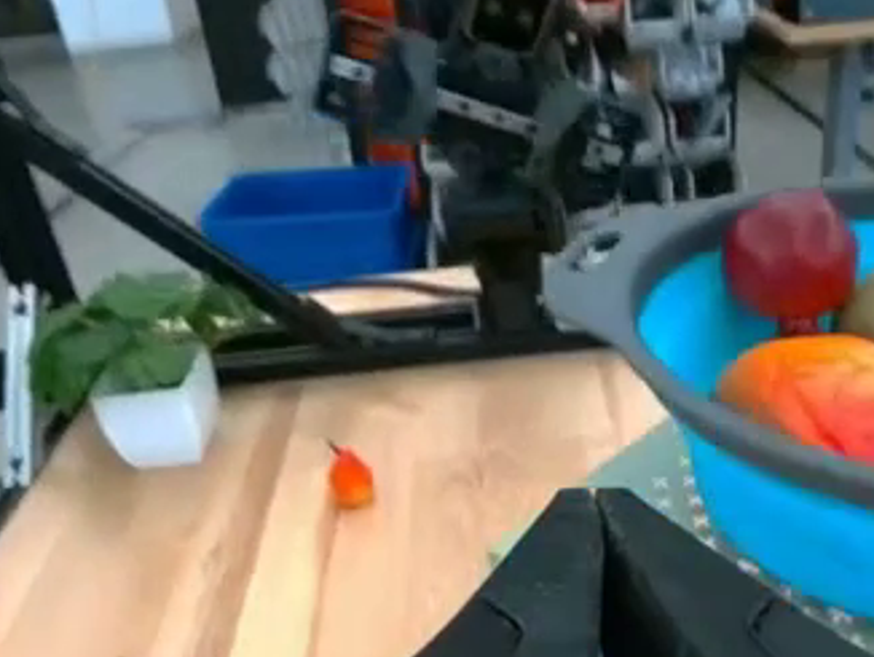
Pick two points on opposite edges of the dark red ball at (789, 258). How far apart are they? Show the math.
Physical size ≈ 4.5 cm
Edges: (725, 258), (856, 258)
Size in the image = 856 - 725 = 131 px
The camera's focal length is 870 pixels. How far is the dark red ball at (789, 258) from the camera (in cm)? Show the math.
Distance = focal length · physical size / size in the image = 870 · 4.5 / 131 = 29.9 cm
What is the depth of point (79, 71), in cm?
501.9
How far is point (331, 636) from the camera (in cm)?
47.2
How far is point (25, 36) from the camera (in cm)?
485.1
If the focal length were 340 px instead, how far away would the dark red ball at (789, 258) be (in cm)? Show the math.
Distance = focal length · physical size / size in the image = 340 · 4.5 / 131 = 11.7 cm
